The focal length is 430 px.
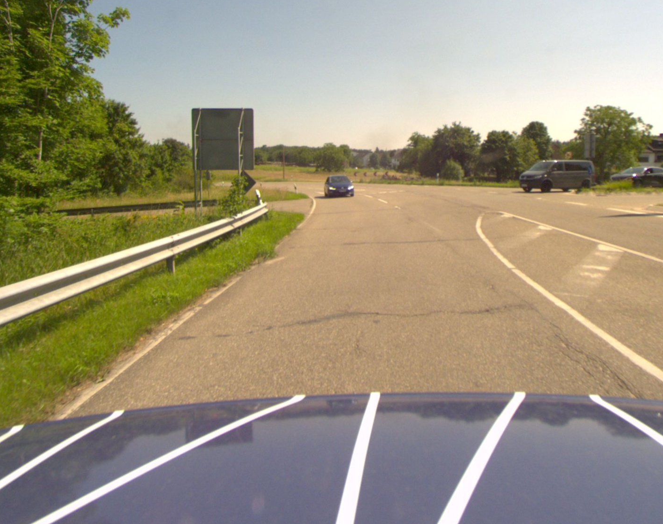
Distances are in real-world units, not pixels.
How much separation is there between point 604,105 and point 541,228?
57.2 meters

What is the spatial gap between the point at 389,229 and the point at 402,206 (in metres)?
6.82

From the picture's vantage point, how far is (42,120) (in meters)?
11.4

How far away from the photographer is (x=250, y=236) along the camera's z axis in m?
11.1

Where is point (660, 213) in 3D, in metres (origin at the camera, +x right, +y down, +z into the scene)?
(10.28, -1.41, 12.30)

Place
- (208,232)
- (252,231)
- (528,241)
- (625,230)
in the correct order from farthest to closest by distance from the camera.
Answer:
(252,231) → (625,230) → (528,241) → (208,232)

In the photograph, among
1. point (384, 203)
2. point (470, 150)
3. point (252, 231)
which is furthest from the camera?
point (470, 150)

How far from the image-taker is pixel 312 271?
7853mm

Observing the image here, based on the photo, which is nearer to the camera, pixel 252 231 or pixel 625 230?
pixel 625 230

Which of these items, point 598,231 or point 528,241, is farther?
point 598,231

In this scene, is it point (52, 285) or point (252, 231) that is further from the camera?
point (252, 231)

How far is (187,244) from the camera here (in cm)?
718

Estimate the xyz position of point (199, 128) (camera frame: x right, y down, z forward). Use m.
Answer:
(-4.21, -4.34, 13.80)

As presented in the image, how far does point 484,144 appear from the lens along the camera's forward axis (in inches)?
2731

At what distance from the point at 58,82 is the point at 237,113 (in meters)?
5.13

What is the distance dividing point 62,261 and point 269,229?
6.65 metres

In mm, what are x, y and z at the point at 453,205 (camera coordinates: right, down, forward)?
(5296, -2384, 17913)

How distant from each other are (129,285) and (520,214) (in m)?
12.0

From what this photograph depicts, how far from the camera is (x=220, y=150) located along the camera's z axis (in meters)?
14.0

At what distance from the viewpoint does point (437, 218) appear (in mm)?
13816

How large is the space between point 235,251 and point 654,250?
8.05 metres

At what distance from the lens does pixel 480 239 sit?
9.59m

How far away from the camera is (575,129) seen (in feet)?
174
